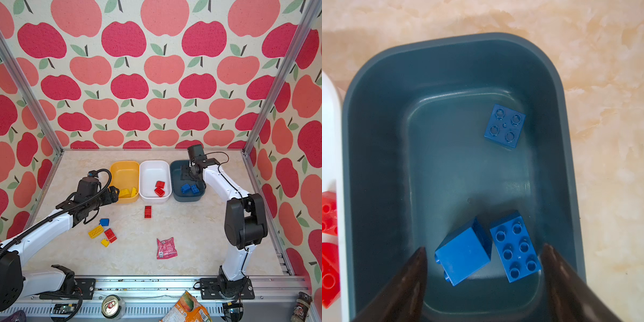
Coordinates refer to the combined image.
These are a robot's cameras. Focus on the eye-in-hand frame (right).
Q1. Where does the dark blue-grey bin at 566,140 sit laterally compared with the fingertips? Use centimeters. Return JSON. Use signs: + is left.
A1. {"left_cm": -5.7}

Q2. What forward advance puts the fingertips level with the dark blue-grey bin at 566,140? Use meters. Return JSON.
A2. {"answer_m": 0.051}

